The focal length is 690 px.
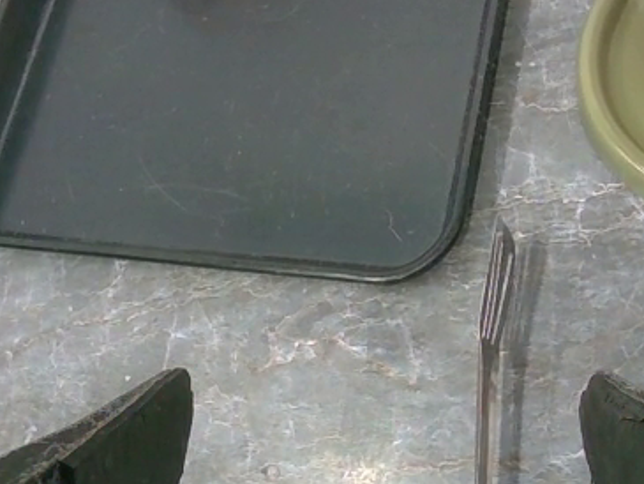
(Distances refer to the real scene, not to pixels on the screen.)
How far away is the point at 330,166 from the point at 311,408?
13.0cm

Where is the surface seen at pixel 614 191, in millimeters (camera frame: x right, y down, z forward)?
(136, -24, 313)

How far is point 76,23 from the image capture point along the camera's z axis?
0.50 metres

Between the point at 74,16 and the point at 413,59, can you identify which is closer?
the point at 413,59

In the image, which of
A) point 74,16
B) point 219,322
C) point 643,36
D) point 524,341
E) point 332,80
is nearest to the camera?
point 524,341

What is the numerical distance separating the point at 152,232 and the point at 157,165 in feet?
0.14

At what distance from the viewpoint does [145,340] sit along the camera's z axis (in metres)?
0.39

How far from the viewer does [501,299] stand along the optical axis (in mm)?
310

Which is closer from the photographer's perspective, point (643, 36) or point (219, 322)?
point (643, 36)

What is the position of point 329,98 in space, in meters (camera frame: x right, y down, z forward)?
(0.005, -0.080, 0.396)

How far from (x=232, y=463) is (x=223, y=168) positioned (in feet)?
0.54

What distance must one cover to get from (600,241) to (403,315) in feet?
0.32

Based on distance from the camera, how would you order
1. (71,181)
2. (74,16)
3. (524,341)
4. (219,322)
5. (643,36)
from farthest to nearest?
(74,16) > (71,181) > (219,322) > (643,36) > (524,341)

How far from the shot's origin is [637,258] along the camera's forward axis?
29.8 centimetres

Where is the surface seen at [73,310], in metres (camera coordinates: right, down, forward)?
(-0.143, 0.040, 0.414)

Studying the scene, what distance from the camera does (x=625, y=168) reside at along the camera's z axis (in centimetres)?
30.4

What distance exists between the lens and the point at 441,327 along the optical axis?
32.2 centimetres

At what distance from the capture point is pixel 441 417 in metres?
0.31

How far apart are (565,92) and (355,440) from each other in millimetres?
200

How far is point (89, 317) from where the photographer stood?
0.41m

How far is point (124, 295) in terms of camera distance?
40.3 centimetres

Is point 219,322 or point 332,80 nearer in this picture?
point 219,322

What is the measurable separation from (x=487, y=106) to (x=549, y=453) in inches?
6.76
